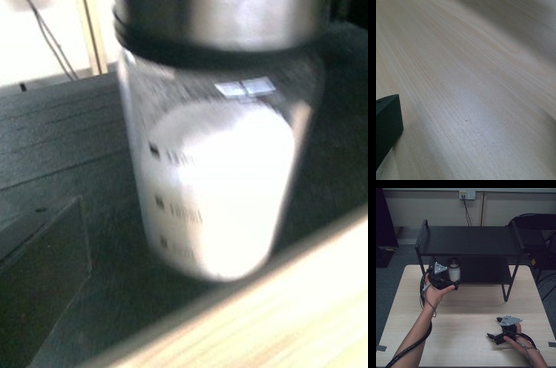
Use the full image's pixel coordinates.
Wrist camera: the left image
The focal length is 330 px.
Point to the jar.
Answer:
(215,184)

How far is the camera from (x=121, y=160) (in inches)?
13.14

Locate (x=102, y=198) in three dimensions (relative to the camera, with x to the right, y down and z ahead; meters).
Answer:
(-0.071, 0.013, 0.298)

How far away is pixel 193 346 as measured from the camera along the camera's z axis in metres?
0.26

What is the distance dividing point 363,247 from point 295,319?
112 millimetres

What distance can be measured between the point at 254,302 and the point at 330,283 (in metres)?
0.07

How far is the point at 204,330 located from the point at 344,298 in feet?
0.41

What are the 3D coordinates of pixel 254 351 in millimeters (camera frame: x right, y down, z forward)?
(55, 130, 252)

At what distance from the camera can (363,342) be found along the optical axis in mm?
251

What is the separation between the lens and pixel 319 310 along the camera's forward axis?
0.27 meters

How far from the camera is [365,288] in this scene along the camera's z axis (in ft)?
0.93

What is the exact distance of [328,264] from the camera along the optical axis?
1.004 feet

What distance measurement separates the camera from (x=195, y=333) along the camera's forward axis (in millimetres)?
265

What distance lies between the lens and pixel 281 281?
29.5 centimetres

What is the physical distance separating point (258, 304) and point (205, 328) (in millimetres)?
49
